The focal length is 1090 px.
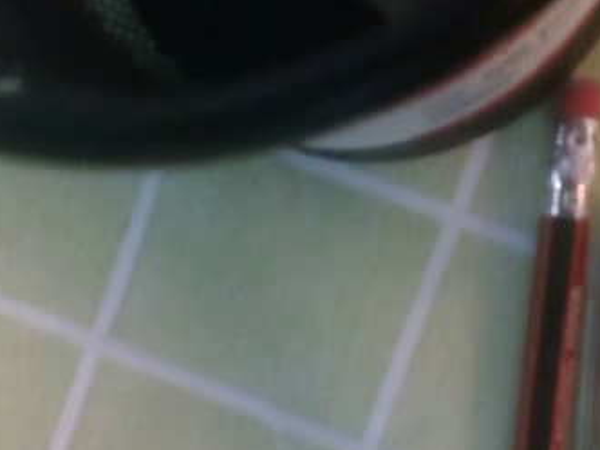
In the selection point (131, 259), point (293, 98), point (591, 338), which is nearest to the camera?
point (293, 98)

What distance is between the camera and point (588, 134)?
0.16m

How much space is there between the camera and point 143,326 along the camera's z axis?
7.26 inches

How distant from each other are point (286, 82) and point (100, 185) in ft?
0.38

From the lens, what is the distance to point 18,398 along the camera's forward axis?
0.19 m

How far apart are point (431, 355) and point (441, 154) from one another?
32 millimetres

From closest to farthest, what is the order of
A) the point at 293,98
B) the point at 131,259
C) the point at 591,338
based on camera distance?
the point at 293,98 < the point at 591,338 < the point at 131,259

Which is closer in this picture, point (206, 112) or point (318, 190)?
point (206, 112)

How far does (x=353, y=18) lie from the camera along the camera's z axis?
17.1cm

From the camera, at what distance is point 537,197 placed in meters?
0.17

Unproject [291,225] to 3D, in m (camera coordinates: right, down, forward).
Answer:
(-0.001, 0.000, 0.178)

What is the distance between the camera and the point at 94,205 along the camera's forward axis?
0.19 meters

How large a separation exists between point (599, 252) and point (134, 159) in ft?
0.34

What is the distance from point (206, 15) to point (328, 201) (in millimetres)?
35

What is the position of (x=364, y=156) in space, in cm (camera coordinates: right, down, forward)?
(1.0, -1.1, 16.6)

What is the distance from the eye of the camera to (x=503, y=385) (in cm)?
17.0

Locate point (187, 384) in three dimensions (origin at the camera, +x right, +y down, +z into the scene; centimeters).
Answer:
(-1.9, 2.7, 18.3)

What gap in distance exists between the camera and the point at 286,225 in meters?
0.18

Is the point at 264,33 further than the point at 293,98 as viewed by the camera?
Yes

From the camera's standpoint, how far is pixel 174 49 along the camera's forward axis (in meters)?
0.18

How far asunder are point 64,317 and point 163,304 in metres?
0.02

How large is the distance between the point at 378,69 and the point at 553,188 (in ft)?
0.32
